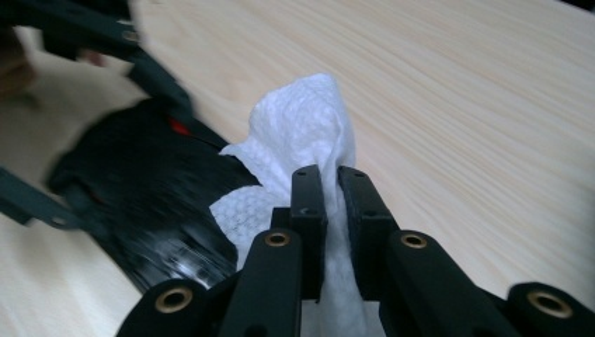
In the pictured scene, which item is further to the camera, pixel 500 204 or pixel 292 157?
pixel 500 204

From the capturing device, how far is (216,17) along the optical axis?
27.2cm

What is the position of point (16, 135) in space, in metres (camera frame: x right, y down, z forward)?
(-0.168, -0.020, 0.181)

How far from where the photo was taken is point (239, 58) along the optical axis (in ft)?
0.783

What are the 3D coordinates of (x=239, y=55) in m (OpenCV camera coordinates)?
(-0.046, -0.089, 0.240)

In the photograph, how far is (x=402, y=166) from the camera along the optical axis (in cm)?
18.6

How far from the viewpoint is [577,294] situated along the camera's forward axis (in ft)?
0.481

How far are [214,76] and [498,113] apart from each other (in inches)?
8.25

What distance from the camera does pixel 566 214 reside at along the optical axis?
173 mm

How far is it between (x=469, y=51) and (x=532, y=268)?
0.631 feet

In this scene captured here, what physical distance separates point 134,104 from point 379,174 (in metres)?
0.141

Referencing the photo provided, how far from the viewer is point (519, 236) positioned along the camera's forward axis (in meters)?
0.163

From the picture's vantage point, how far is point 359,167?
0.601 feet

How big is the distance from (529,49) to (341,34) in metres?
0.170

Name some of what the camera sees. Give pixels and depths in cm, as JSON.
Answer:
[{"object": "white wipe", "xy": [302, 134], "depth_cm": 9.2}]

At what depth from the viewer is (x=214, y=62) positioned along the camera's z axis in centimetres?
23.4

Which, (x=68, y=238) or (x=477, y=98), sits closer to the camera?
(x=68, y=238)

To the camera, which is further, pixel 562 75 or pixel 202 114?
pixel 562 75
